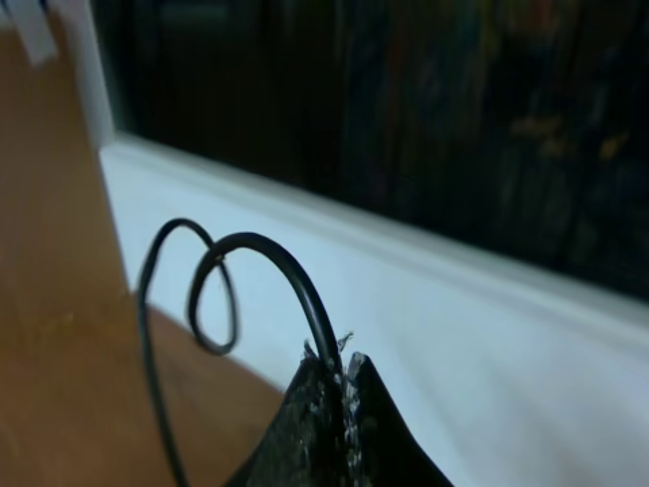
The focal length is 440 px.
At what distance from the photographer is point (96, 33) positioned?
832 millimetres

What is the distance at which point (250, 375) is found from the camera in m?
0.84

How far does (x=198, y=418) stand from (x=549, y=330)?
583mm

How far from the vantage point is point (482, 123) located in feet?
1.78

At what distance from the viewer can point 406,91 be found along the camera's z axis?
583 millimetres

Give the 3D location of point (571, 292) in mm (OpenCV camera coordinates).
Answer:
(258, 52, 453)

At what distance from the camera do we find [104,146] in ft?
2.97

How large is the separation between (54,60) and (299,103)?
19.41 inches

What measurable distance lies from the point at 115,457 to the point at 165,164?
1.635 ft

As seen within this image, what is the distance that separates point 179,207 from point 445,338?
1.736 ft

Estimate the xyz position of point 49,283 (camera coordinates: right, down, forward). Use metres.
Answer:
(-0.574, 0.083, 0.915)

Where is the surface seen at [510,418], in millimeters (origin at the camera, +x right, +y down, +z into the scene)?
(225, 211, 526)

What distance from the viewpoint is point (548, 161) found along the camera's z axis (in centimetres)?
51.6

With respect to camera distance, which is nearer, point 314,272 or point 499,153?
point 499,153

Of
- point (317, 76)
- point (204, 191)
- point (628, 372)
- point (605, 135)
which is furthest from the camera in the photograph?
point (204, 191)

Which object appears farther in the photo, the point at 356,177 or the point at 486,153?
the point at 356,177

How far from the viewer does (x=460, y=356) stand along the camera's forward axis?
537mm

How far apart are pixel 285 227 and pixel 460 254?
254mm

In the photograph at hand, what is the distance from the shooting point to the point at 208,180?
74.5cm

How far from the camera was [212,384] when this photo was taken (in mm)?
823

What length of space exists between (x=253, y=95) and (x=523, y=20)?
0.42 meters

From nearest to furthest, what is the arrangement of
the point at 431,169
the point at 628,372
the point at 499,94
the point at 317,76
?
the point at 628,372, the point at 499,94, the point at 431,169, the point at 317,76

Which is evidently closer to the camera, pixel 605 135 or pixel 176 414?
pixel 605 135
